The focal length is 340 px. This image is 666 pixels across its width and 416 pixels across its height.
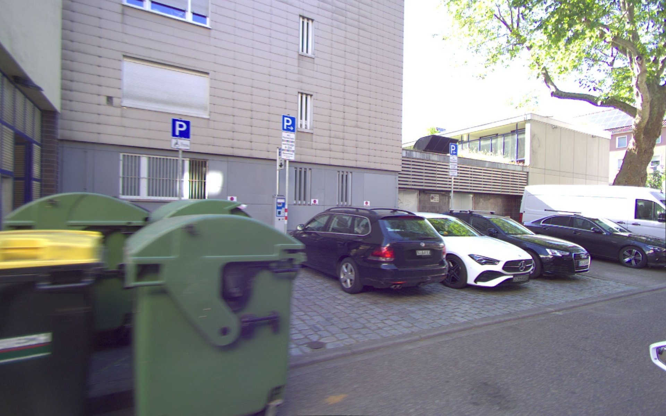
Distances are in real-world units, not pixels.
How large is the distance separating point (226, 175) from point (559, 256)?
9859 mm

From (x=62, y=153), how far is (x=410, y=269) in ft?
32.2

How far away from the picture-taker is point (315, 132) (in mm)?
13123

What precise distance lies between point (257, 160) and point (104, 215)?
30.3 feet

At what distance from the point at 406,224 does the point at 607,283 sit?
5011 millimetres

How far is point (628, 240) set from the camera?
1027cm

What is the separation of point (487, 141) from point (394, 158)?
35.3 feet

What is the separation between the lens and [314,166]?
13.3 m

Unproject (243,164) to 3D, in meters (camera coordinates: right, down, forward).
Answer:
(-3.21, -1.55, 11.88)

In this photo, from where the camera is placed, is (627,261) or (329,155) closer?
(627,261)

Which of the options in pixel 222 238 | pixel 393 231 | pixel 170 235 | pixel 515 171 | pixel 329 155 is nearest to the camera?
pixel 170 235

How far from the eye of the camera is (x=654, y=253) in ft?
32.6

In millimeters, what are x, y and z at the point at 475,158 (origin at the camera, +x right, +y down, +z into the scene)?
(7355, -2617, 18022)

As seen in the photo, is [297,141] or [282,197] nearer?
[282,197]

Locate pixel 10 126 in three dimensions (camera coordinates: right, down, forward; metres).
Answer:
(-6.56, -1.63, 6.90)

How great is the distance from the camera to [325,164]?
13.5 m

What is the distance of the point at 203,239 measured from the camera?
1.97 m

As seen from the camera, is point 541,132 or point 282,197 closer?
point 282,197

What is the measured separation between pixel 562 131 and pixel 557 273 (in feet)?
58.1

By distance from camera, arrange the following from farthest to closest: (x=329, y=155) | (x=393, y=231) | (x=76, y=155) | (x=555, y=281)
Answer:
(x=329, y=155), (x=76, y=155), (x=555, y=281), (x=393, y=231)

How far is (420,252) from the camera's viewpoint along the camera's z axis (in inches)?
226

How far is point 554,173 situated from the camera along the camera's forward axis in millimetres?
21968

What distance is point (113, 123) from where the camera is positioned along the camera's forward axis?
985 cm
